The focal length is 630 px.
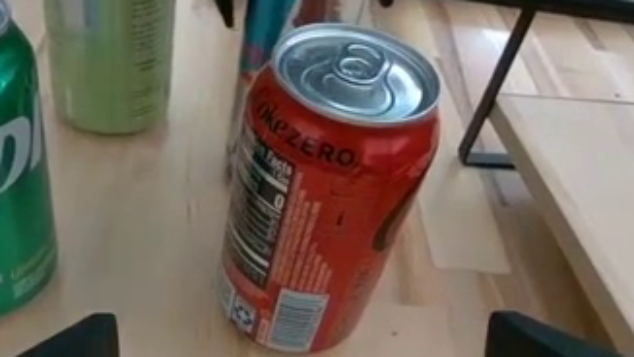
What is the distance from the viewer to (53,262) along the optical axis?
0.849ft

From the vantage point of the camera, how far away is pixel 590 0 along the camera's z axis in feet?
1.88

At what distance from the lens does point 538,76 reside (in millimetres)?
484

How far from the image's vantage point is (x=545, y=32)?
542 mm

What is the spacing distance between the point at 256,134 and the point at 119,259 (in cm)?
11.9

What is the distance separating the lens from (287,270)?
0.22m

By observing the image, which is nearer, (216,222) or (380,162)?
(380,162)

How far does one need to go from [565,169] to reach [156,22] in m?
0.21

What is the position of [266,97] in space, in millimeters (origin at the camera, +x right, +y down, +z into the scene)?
(-16, -24, 195)

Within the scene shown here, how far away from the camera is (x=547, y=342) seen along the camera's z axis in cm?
9.3

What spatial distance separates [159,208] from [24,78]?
12.6cm

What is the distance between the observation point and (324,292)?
0.744ft

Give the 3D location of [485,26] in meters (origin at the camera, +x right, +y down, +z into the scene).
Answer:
(0.133, -0.121, 0.533)

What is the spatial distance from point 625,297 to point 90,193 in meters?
0.24

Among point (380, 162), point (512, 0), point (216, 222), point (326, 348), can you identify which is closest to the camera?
point (380, 162)

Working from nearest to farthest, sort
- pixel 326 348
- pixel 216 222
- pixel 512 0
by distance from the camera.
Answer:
pixel 326 348, pixel 216 222, pixel 512 0

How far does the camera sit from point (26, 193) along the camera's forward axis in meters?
0.21

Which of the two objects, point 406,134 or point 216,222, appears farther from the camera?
point 216,222

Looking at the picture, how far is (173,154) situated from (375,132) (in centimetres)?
17.9

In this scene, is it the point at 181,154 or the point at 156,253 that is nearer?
the point at 156,253

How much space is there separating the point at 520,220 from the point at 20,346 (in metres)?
0.26

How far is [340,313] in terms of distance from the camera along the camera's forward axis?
0.24m

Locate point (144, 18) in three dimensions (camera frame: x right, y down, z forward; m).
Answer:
(-0.083, -0.076, 0.300)
